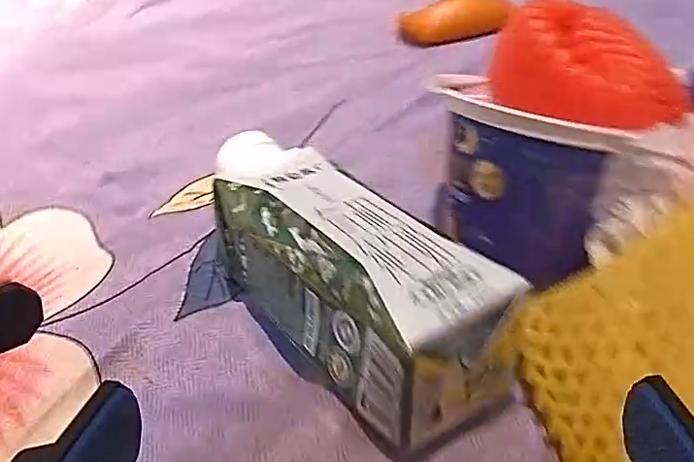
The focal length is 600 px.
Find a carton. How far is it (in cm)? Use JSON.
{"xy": [361, 297], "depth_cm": 16.1}
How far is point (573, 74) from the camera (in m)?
0.191
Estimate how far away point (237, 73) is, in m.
0.338
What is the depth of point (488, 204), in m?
0.209
